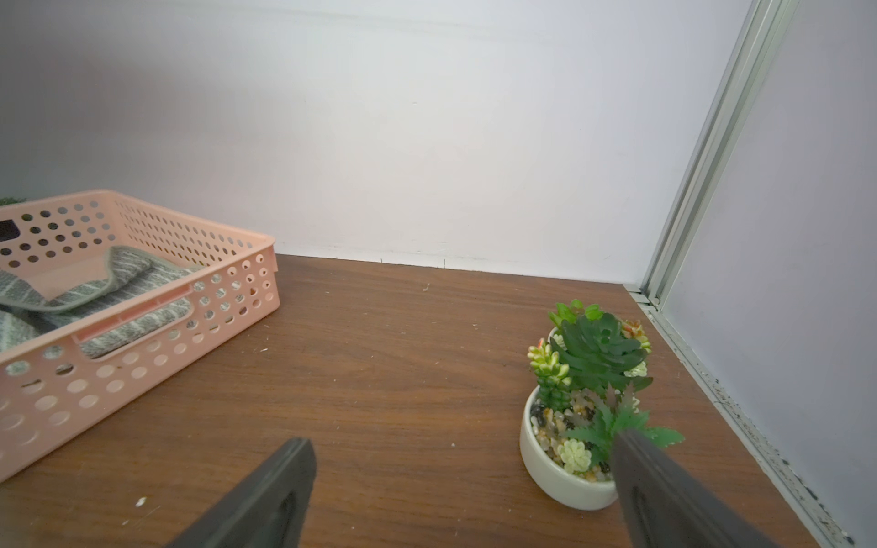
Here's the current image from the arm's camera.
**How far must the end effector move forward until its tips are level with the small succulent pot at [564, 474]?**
6.0 cm

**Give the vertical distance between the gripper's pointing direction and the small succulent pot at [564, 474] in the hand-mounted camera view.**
Down: 10.4 cm

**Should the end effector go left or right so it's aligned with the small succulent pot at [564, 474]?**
Right

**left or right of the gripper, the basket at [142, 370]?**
Left

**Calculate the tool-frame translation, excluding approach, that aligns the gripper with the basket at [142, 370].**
Left: 25.1 cm / down: 8.8 cm

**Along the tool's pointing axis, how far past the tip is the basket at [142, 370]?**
12.7 cm

